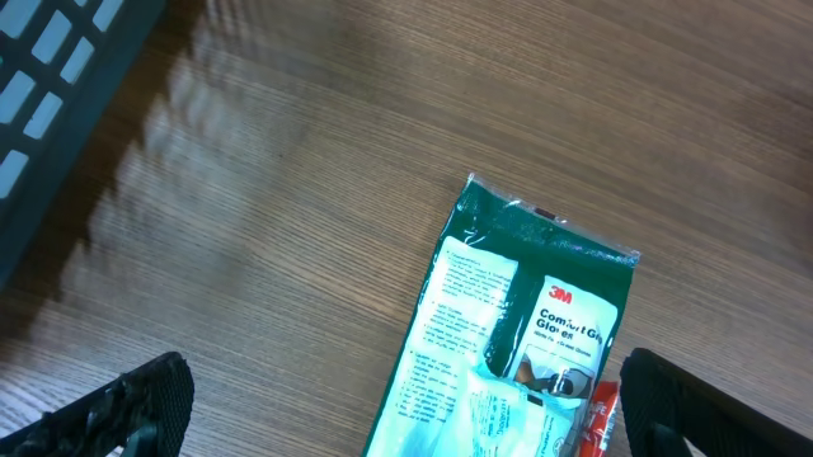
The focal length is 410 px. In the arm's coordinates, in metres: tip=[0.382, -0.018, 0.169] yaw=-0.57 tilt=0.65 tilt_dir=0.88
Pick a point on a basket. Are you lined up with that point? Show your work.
Basket: at (51, 76)
Going straight down, the gripper lands at: (381, 333)
Error right in the image ~ -0.191 m
Error up in the image ~ 0.142 m
Image right, in the arm's axes = (cos(yaw), sin(yaw)) = (cos(-0.57), sin(-0.57)) = (0.842, -0.540)
Image up, in the arm's axes = (-sin(yaw), cos(yaw)) = (0.540, 0.842)
Move = error right * image right + error up * image up = -0.191 * (0.842, -0.540) + 0.142 * (0.540, 0.842) = (-0.084, 0.223) m
Target = tip + move = (0.382, -0.018) + (-0.084, 0.223) = (0.298, 0.205) m
Length of the move = sqrt((-0.084)**2 + 0.223**2) = 0.238 m
Lined up (within 0.02 m)? 0.238 >= 0.02, so no
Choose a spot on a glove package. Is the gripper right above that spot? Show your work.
Glove package: at (521, 343)
Going straight down, the gripper lands at: (381, 333)
Error right in the image ~ 0.090 m
Error up in the image ~ -0.007 m
Image right, in the arm's axes = (cos(yaw), sin(yaw)) = (cos(-0.57), sin(-0.57)) = (0.842, -0.540)
Image up, in the arm's axes = (-sin(yaw), cos(yaw)) = (0.540, 0.842)
Move = error right * image right + error up * image up = 0.090 * (0.842, -0.540) + (-0.007) * (0.540, 0.842) = (0.072, -0.054) m
Target = tip + move = (0.382, -0.018) + (0.072, -0.054) = (0.454, -0.072) m
Length of the move = sqrt(0.072**2 + (-0.054)**2) = 0.090 m
Lined up (within 0.02 m)? 0.090 >= 0.02, so no
